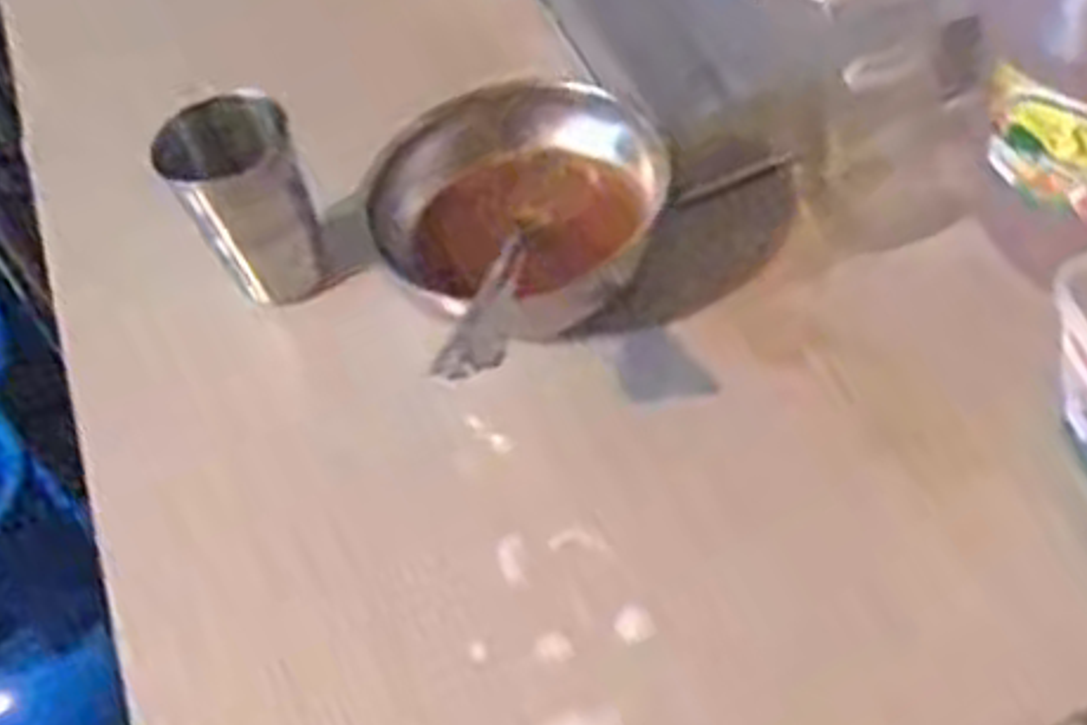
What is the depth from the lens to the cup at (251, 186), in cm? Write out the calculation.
Edge pixels: (207, 97), (274, 307)
Actual size parallel to the image plane ≈ 11.2 cm
Apparent size = √((274 − 207)² + (307 − 97)²) = 220 px
Focal length ≈ 1440 px
Depth = focal length × actual size ÷ apparent size = 1440 × 11.2 ÷ 220 = 73.3 cm
